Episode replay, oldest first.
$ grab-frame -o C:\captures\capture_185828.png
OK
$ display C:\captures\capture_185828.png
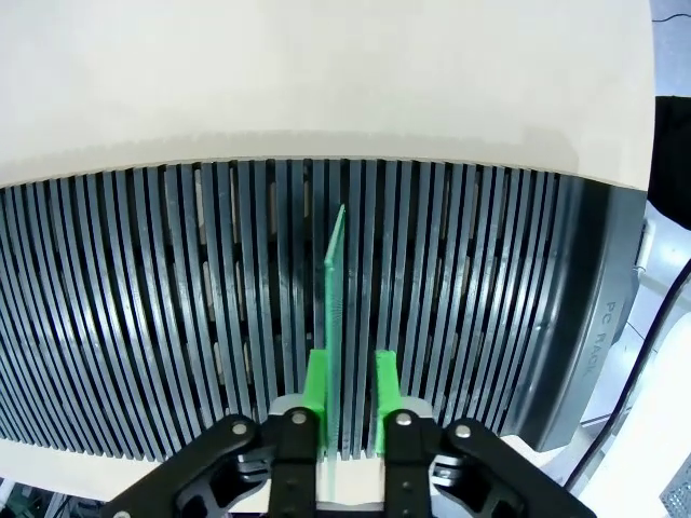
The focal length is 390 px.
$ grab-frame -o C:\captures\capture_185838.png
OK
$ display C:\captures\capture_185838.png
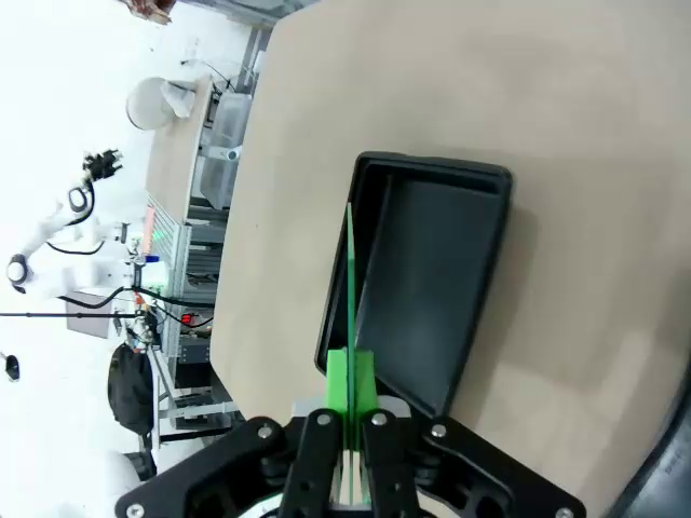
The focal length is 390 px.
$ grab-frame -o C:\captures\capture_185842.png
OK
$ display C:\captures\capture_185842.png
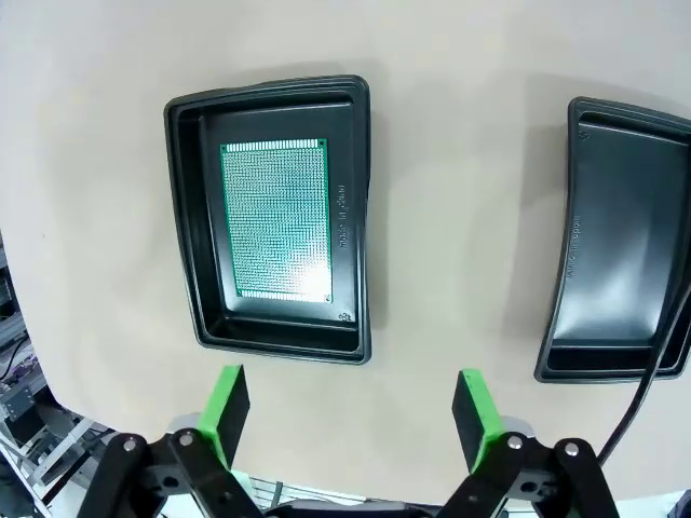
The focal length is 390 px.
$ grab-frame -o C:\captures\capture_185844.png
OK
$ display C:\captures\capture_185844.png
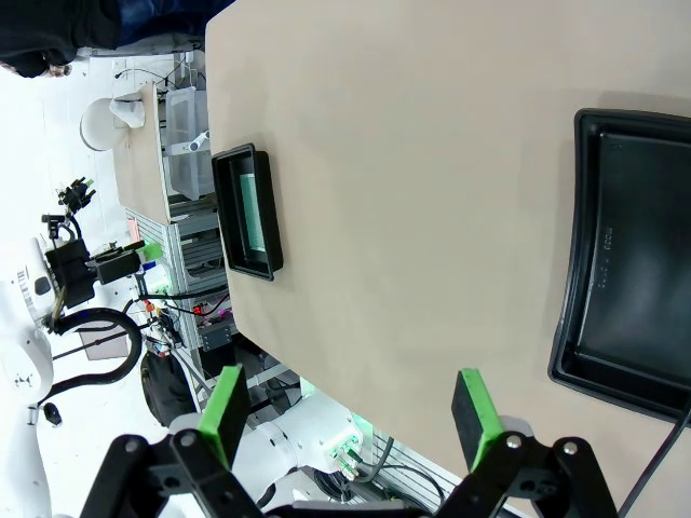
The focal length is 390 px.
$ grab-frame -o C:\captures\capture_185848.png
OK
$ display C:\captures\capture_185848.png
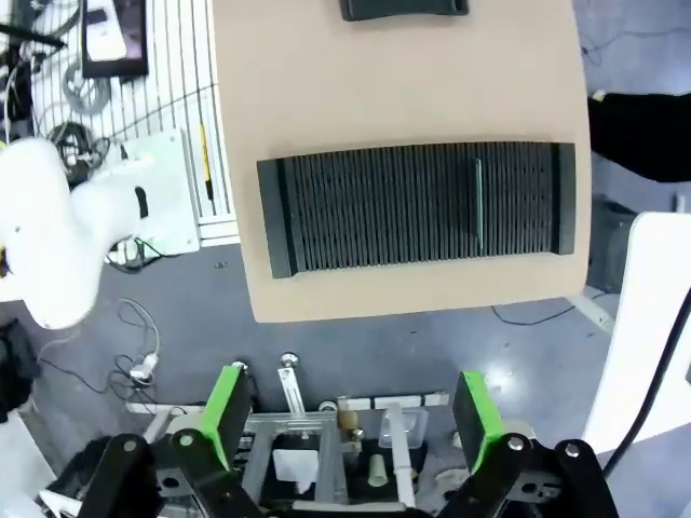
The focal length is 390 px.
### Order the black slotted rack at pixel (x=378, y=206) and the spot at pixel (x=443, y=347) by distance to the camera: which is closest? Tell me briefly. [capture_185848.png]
The black slotted rack at pixel (x=378, y=206), it seems.

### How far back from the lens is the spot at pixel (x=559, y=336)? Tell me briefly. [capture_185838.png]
Depth: 20.0 centimeters.

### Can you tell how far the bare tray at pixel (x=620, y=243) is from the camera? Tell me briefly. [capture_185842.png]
I'd estimate 22.6 centimeters.

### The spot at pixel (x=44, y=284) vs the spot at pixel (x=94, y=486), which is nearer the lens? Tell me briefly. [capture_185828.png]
That would be the spot at pixel (x=44, y=284).

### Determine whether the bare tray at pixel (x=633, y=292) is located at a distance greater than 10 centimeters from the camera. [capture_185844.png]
yes

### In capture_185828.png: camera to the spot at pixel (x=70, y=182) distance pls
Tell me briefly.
About 14.5 centimeters.

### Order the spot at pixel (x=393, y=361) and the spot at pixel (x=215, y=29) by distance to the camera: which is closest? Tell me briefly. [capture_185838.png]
The spot at pixel (x=393, y=361), it seems.

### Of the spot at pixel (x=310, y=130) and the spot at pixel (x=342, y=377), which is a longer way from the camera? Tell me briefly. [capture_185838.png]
The spot at pixel (x=310, y=130) is deeper.

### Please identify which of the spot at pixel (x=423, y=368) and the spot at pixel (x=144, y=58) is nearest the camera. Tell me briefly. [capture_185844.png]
The spot at pixel (x=423, y=368).

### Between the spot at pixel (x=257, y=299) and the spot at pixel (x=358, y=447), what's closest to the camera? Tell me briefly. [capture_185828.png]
Going with the spot at pixel (x=257, y=299).

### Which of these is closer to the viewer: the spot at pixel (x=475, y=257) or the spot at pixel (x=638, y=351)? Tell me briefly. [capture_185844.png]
The nearer one is the spot at pixel (x=638, y=351).

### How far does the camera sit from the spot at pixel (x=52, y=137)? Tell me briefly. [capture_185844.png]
Somewhere near 216.9 centimeters.

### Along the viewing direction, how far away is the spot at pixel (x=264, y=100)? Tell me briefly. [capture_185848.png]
Maybe 53.9 centimeters.

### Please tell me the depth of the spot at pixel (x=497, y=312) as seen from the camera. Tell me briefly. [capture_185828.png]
Around 19.7 centimeters.

